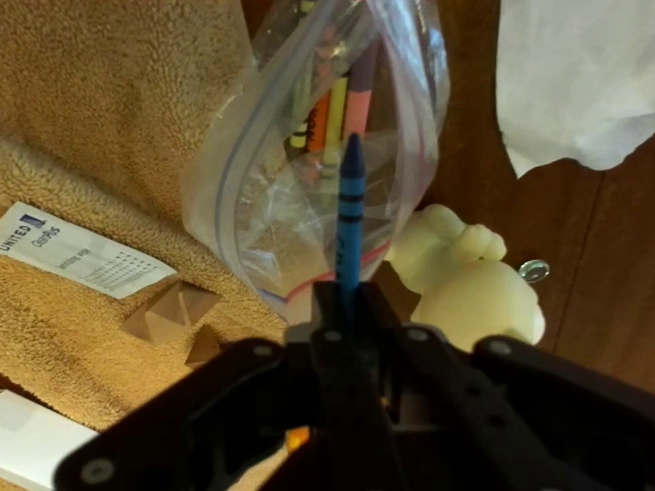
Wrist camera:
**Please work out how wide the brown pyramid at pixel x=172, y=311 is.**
2.7cm

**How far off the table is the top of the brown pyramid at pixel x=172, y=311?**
3.9cm

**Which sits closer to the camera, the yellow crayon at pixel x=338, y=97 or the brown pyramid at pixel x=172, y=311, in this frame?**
the yellow crayon

